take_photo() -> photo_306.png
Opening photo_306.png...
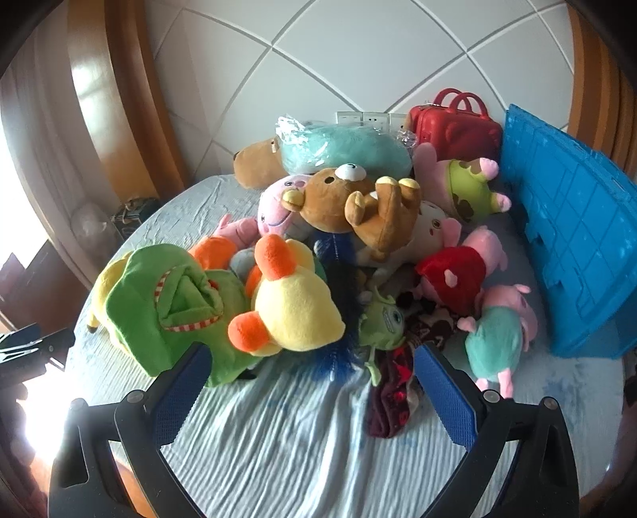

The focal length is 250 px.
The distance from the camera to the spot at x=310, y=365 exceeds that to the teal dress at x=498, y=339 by 102 mm.
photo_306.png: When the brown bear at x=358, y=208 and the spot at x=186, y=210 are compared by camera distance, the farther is the spot at x=186, y=210.
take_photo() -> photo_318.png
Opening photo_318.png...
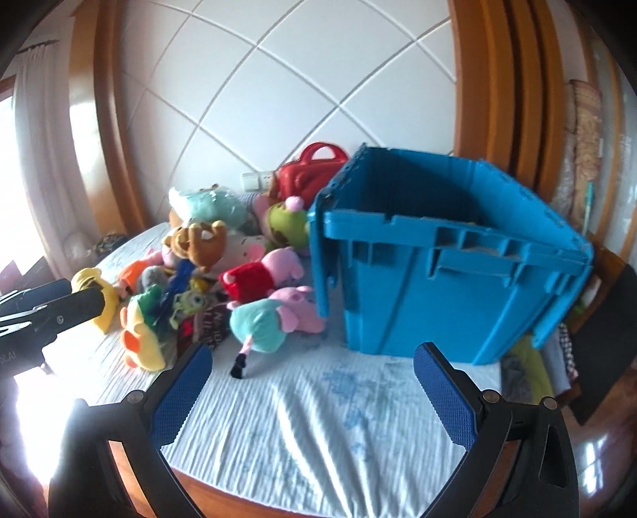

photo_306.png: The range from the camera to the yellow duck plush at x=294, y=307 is 202 mm.
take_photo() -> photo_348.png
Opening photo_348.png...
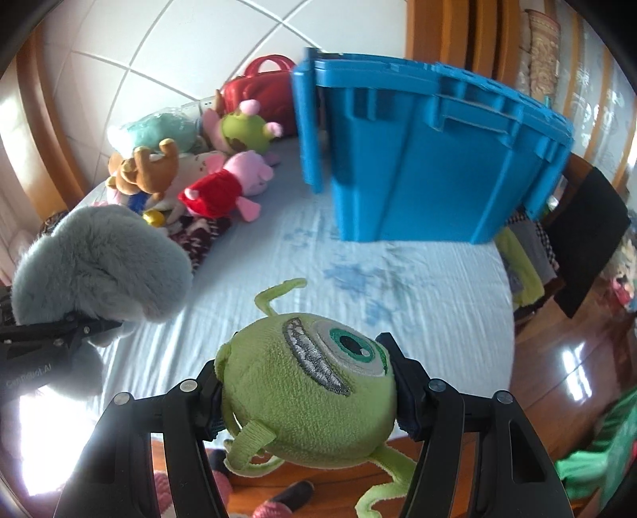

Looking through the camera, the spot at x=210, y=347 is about 317 mm away.
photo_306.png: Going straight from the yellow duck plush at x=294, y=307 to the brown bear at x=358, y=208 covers 151 mm.
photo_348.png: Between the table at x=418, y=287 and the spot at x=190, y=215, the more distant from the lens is the spot at x=190, y=215.
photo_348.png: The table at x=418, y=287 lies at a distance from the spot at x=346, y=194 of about 181 mm.
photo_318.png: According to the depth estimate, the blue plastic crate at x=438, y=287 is 298 mm from the camera.
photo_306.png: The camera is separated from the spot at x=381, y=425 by 257 mm.
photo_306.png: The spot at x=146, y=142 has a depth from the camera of 694 mm.
